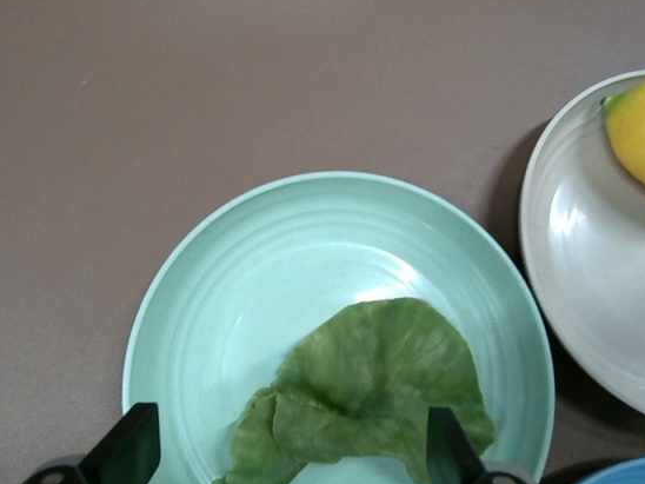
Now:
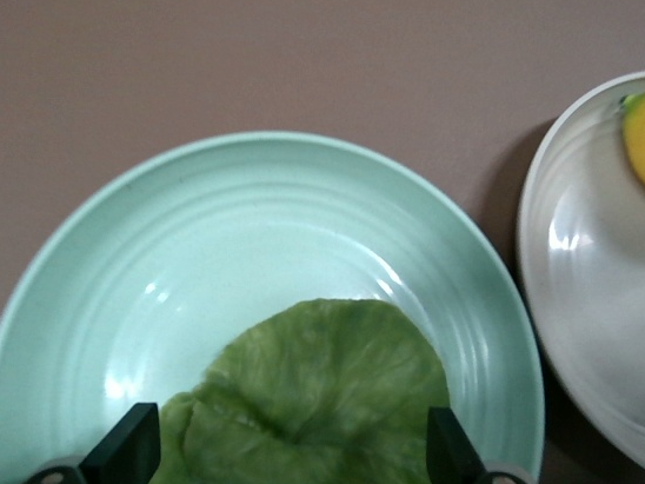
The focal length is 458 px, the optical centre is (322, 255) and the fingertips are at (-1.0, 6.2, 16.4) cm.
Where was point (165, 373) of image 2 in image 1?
[249, 373]
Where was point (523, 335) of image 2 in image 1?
[531, 314]
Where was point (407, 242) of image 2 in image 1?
[429, 247]
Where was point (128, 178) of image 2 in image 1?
[203, 226]
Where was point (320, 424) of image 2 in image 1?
[375, 401]
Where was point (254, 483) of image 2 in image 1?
[331, 450]
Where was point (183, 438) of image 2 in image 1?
[271, 422]
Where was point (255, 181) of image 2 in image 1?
[300, 212]
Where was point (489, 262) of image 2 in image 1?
[497, 258]
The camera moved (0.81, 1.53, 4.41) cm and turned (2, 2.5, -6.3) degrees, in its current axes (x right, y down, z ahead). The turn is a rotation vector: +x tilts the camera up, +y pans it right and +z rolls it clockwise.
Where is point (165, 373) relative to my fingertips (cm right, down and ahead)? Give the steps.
Match in image 1: (249, 373)
Lens distortion: small
Corrected for the turn = (249, 373) rotated by (-2, -2.5, 6.3) degrees = (214, 381)
Disparity in x = 214 - 165 = 49 px
Pixels from centre = 214 - 322 = -108 px
Depth = (focal length * move right - pixels from centre * move ahead) / disparity = (458 * 0.81 - (-108) * 4.41) / 49 = (370.98 - (-476.28)) / 49 = 847.26 / 49 = 17.3 cm
Right of the camera = (x - centre x) * depth / focal length = (165 - 322) * 17.3 / 458 = -5.9 cm
Down from the camera = (y - centre y) * depth / focal length = (373 - 255) * 17.3 / 458 = 4.5 cm
Offset = (right, down, depth) - fingertips = (-5.9, 4.5, 17.3) - (-1.0, 6.2, 16.4) = (-4.9, -1.7, 0.9) cm
Between the fingers? maybe
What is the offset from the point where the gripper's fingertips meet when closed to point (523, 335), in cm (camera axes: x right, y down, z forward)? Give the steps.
Match in image 1: (531, 314)
Lens distortion: small
Corrected for the turn = (531, 314) rotated by (-2, -2.5, 6.3) degrees = (500, 350)
Disparity in x = 500 - 523 = -23 px
Pixels from centre = 500 - 322 = 178 px
Depth = (focal length * move right - pixels from centre * move ahead) / disparity = (458 * 0.81 - 178 * 4.41) / (-23) = (370.98 - 784.98) / (-23) = -414 / (-23) = 18.0 cm
Right of the camera = (x - centre x) * depth / focal length = (523 - 322) * 18.0 / 458 = 7.9 cm
Down from the camera = (y - centre y) * depth / focal length = (335 - 255) * 18.0 / 458 = 3.1 cm
Offset = (right, down, depth) - fingertips = (7.9, 3.1, 18.0) - (-1.0, 6.2, 16.4) = (8.9, -3.1, 1.6) cm
Between the fingers? no
